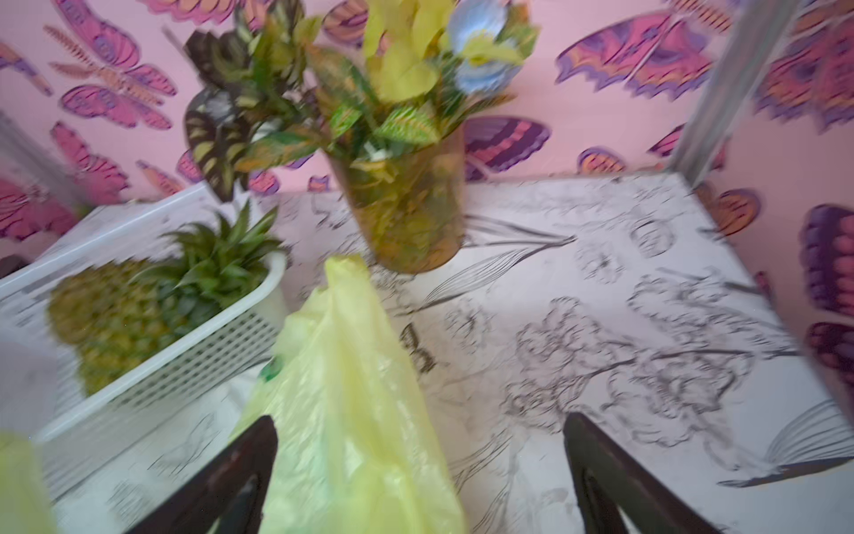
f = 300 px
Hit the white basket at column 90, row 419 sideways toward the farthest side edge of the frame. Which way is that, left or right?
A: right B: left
A

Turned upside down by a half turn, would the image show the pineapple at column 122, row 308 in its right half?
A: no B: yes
B

